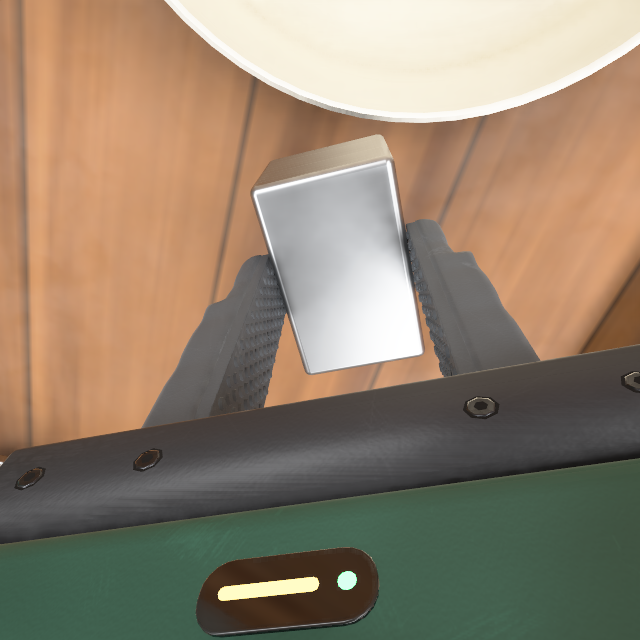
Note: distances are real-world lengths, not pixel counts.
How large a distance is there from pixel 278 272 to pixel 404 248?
0.151 feet

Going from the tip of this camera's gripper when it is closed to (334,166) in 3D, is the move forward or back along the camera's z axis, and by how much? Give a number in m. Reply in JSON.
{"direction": "back", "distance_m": 0.023}

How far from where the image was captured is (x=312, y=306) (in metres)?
0.183

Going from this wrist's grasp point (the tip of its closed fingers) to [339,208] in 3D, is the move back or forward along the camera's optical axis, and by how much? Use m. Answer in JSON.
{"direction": "back", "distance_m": 0.020}

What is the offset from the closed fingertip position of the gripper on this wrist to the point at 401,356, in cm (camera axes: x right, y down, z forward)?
(2.4, 3.4, 0.8)

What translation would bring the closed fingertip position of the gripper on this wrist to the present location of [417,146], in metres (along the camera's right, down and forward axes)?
(0.044, -0.073, 0.076)

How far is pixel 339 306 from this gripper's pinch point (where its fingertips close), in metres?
0.015

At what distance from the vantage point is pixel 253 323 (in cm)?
14.3

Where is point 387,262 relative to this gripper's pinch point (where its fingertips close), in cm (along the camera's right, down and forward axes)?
(1.5, -0.1, -1.1)

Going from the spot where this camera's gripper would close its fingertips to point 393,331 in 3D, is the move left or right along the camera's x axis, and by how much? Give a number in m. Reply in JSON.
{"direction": "right", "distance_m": 0.020}

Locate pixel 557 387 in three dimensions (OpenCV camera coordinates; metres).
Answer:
(0.033, 0.009, 0.067)

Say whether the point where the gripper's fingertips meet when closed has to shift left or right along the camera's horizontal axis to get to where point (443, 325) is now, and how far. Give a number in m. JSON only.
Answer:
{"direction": "right", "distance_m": 0.019}

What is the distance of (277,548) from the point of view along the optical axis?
0.054 m

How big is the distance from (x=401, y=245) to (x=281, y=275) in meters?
0.045

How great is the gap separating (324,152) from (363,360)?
0.083 metres

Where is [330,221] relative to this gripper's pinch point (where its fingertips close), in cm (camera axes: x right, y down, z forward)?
(-0.5, -1.4, -1.7)

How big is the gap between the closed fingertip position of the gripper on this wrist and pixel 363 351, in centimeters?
3.4

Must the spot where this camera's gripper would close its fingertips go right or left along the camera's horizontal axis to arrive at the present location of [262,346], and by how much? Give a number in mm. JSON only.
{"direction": "left", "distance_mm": 27}

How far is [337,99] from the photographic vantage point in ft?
0.636

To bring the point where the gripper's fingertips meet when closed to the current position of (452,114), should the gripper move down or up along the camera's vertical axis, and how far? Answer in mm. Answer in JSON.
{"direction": "up", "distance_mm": 61}
